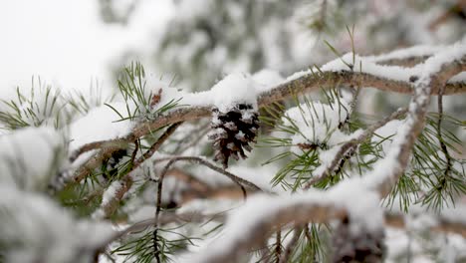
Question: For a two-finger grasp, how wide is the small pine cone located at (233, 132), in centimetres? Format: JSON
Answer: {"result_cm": 4}

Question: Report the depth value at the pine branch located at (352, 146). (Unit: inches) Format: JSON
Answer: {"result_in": 19}

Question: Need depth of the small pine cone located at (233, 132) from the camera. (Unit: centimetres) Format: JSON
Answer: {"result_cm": 55}

